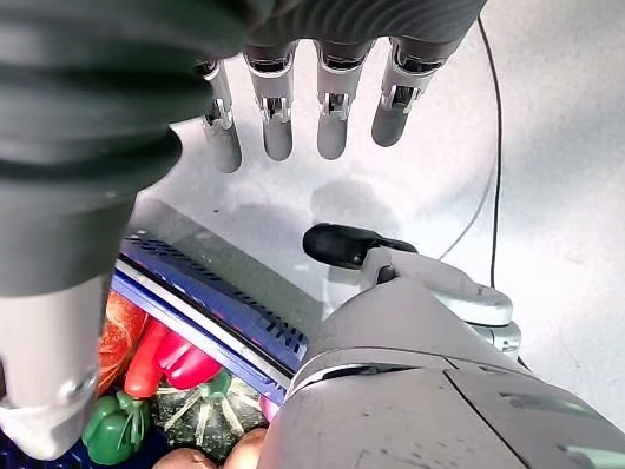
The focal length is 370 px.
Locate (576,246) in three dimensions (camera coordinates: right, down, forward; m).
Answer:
(0.417, 0.020, 0.607)

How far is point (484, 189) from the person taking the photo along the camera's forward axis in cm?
61.8

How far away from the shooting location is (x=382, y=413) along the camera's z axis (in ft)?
0.350

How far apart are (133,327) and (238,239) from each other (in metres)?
0.263

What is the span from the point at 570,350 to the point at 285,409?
67.1cm

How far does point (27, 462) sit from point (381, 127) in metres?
0.552

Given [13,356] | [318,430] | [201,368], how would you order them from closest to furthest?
[13,356] → [318,430] → [201,368]

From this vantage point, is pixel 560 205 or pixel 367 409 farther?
pixel 560 205

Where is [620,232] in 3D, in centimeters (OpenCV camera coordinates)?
(47.9, -0.2, 59.7)

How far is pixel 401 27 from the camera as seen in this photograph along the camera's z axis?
0.085 metres

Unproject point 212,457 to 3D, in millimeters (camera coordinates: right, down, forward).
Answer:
(-139, 311, 509)

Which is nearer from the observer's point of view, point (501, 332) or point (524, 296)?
point (501, 332)

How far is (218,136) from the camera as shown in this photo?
17.1 centimetres

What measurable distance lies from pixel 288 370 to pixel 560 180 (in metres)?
0.526

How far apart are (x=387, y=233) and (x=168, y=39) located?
61.0cm

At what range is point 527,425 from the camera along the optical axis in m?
0.085

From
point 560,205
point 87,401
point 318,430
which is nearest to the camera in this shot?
point 87,401

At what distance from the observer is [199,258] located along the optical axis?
66.0 cm

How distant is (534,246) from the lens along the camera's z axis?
614 mm

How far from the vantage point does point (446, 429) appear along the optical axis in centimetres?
9.4

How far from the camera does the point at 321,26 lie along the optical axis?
79 millimetres

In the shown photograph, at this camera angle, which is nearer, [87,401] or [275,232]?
[87,401]

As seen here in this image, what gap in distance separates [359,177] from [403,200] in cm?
8.5
